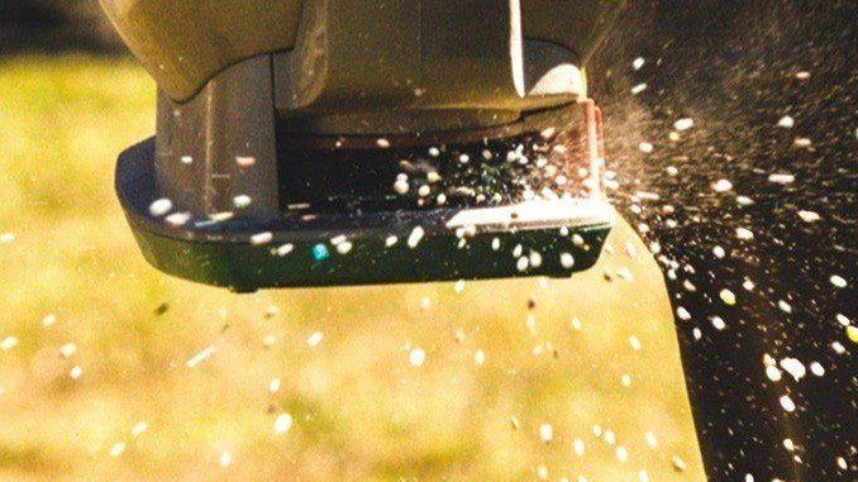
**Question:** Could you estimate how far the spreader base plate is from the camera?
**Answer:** 113.6 cm

